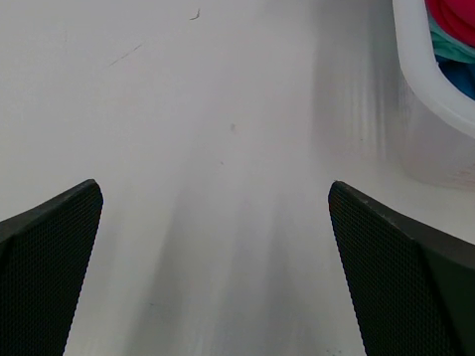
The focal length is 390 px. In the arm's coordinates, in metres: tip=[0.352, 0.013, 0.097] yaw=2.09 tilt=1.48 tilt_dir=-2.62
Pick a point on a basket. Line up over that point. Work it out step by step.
Basket: pixel (461, 144)
Spot straight below the gripper: (221, 261)
Offset right in the image ~ 0.107 m
Offset up in the image ~ 0.025 m
Image right, in the arm's axes = (cos(yaw), sin(yaw)) = (cos(2.09), sin(2.09)) = (-0.496, 0.868)
Image up, in the arm's axes = (-sin(yaw), cos(yaw)) = (-0.868, -0.496)
Move = offset right * image right + offset up * image up = 0.107 * (-0.496, 0.868) + 0.025 * (-0.868, -0.496) = (-0.075, 0.080) m
Target = tip + move = (0.352, 0.013) + (-0.075, 0.080) = (0.277, 0.093) m
Length of the move = sqrt((-0.075)**2 + 0.080**2) = 0.110 m
Lined up already (within 0.02 m)? 0.110 >= 0.02, so no
